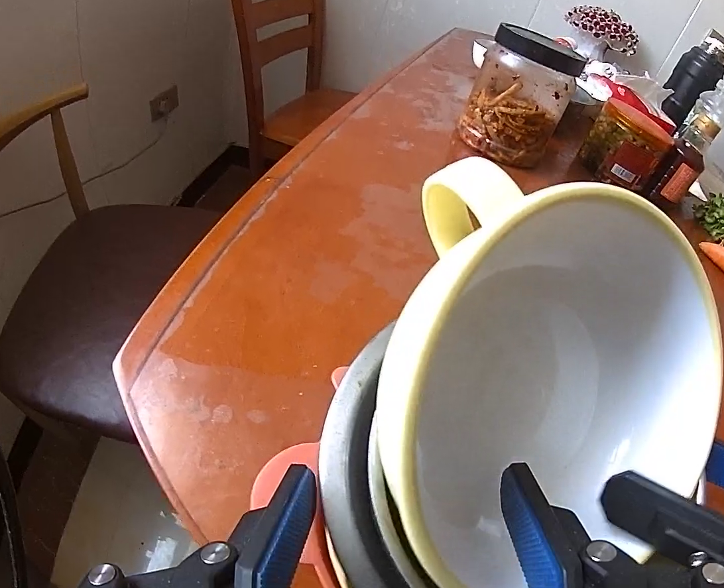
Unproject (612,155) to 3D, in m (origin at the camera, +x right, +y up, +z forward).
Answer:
(0.288, 0.180, 0.402)

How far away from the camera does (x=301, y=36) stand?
1007mm

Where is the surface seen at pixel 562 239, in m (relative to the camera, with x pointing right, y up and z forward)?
(0.051, 0.016, 0.097)

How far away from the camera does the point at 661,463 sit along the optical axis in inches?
3.97

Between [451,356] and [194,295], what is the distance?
173 millimetres

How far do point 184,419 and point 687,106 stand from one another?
91.7cm

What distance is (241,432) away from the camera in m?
0.178

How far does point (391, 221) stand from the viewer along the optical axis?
11.54 inches

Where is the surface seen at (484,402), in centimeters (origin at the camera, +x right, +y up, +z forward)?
(3.6, -3.2, 11.3)

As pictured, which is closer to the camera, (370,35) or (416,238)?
(416,238)

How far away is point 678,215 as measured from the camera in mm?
443

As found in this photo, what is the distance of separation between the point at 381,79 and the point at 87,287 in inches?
22.07

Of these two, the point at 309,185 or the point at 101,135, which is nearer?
the point at 309,185

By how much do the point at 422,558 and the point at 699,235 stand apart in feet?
1.955

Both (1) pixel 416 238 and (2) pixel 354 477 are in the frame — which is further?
(1) pixel 416 238

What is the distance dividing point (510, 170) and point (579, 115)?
0.657ft

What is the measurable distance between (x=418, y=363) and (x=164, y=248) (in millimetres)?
700

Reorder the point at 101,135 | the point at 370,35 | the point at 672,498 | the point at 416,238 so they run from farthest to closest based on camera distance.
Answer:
the point at 370,35 > the point at 101,135 > the point at 416,238 > the point at 672,498

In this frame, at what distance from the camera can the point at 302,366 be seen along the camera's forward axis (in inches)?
8.11

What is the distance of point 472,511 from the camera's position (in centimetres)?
10.4

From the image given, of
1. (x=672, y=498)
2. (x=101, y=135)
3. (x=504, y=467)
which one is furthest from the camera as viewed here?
(x=101, y=135)

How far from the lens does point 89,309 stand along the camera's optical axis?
1.840 feet

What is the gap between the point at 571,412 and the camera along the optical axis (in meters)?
0.121
